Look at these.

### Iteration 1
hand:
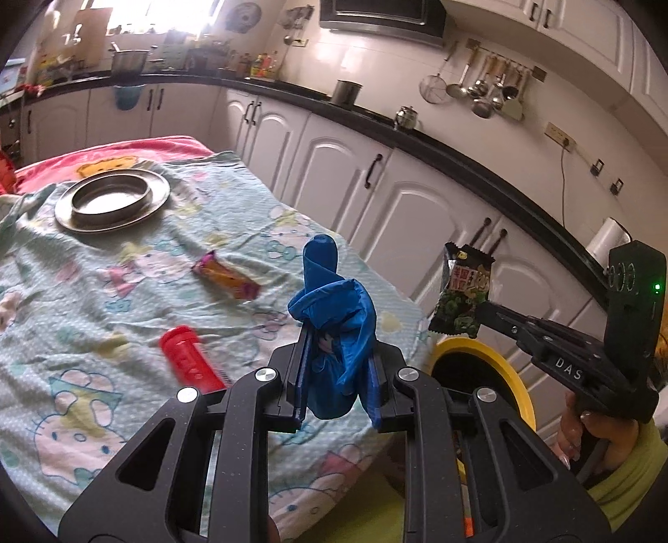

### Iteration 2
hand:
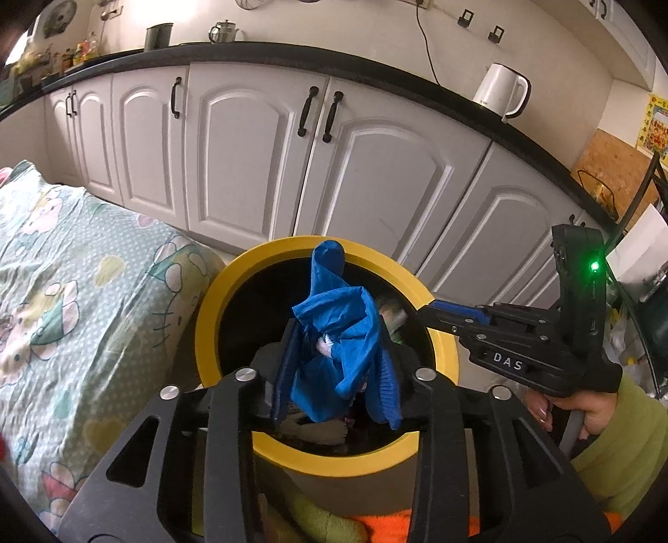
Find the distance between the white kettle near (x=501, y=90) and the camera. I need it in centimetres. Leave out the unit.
60.8
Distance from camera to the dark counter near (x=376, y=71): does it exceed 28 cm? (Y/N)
Y
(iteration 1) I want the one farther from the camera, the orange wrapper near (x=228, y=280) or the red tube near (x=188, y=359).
orange wrapper
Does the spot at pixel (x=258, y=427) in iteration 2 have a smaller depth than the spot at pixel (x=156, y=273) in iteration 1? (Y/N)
Y
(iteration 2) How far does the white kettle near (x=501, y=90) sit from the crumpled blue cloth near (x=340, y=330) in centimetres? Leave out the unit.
101.5
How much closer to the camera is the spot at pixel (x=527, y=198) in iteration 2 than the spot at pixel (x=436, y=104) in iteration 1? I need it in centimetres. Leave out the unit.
53.2
